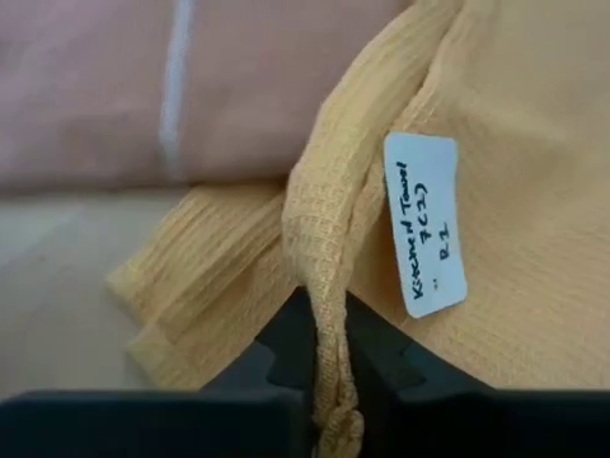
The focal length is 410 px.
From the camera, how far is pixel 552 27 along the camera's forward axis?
19.4 cm

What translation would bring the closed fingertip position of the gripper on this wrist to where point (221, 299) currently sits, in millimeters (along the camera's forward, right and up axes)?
(41, -35, -6)

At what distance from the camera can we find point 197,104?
0.158 meters

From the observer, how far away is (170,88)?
0.519ft

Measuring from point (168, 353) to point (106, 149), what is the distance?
8.1 cm

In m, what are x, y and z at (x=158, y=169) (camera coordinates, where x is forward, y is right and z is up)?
(0.157, -0.057, 0.023)

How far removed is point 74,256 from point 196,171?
0.058 m

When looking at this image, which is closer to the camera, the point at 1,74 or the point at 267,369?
the point at 267,369

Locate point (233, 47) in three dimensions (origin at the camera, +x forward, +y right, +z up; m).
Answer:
(0.164, -0.029, 0.073)

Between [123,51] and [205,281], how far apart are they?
0.100 m

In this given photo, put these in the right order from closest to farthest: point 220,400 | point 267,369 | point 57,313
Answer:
1. point 220,400
2. point 267,369
3. point 57,313

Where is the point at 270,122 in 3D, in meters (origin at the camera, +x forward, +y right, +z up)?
(0.156, -0.013, 0.040)

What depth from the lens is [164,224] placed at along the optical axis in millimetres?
156

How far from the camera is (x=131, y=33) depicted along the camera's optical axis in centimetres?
16.6

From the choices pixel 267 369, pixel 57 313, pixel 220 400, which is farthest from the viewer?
pixel 57 313

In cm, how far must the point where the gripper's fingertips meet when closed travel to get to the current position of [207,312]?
5.8

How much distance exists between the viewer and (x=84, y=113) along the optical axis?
0.157m

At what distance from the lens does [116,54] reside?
0.538 ft

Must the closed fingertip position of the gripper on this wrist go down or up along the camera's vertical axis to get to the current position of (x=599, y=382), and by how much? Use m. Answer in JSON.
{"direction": "down", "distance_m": 0.032}

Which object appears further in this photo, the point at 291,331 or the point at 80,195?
the point at 80,195

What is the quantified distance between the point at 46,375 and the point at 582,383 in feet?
0.614

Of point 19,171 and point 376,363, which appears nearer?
point 376,363

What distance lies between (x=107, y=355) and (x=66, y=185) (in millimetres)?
69

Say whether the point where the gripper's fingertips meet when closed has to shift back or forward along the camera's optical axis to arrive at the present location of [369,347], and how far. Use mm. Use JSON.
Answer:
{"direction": "back", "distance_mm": 38}

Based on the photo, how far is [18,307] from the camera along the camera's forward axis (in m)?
0.148

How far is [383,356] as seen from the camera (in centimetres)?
6.9

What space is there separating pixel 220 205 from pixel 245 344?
53 mm
